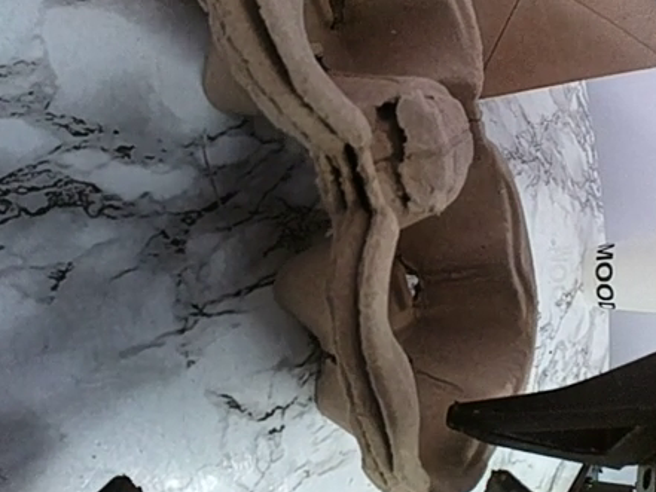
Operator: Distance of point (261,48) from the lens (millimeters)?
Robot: 93
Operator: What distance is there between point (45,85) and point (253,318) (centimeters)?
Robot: 8.9
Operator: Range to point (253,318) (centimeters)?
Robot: 15.0
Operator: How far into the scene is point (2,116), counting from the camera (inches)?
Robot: 3.8
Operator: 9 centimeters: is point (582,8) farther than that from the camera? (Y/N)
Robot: Y.
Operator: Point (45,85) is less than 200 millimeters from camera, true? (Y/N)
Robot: Y.
